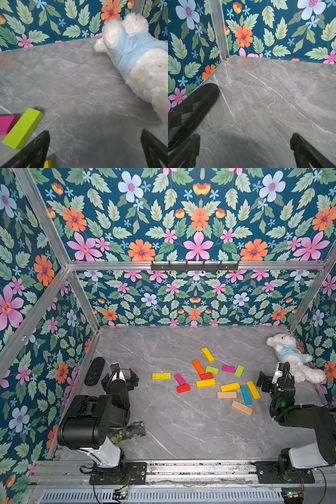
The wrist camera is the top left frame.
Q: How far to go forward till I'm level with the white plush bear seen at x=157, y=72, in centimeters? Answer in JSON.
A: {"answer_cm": 5.2}
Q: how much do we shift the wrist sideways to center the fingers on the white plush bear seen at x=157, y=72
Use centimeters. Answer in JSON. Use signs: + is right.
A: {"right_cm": 8.5}
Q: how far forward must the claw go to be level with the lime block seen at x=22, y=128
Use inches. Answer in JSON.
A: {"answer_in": 2.1}
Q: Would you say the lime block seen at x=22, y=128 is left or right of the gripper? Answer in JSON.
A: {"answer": "left"}
